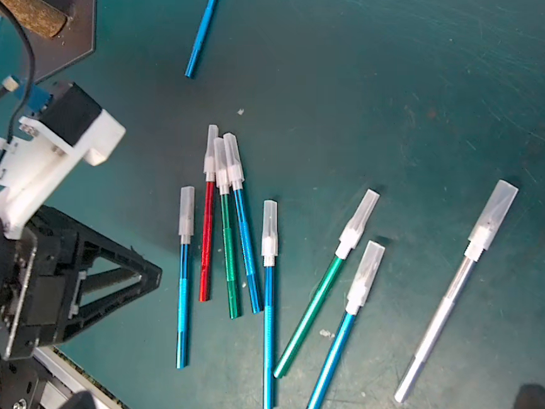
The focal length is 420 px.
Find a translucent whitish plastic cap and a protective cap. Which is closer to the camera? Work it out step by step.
Translucent whitish plastic cap: pixel (499, 202), depth ≈ 26.5 cm
Protective cap: pixel (373, 252), depth ≈ 29.3 cm
Depths: 26.5 < 29.3
Answer: translucent whitish plastic cap
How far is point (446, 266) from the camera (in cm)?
27.5
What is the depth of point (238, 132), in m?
0.378
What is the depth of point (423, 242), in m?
0.285
